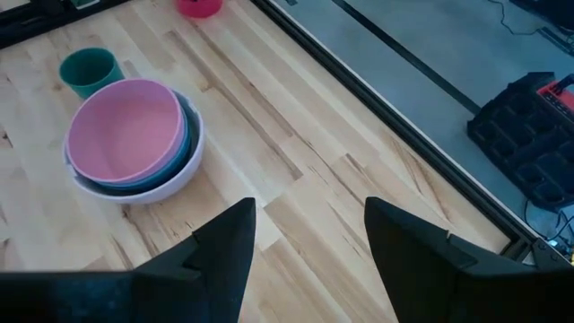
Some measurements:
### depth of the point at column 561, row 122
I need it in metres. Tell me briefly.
The depth is 1.109 metres.

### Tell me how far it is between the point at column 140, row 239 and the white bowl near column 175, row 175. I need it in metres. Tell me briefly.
Around 0.120 metres, point to point.

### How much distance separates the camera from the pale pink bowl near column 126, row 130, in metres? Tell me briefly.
Around 0.431 metres.

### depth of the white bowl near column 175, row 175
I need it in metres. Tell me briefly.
Estimated at 0.389 metres.

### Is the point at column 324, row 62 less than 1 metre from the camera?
Yes

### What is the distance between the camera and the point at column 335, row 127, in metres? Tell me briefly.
0.525 metres, roughly.

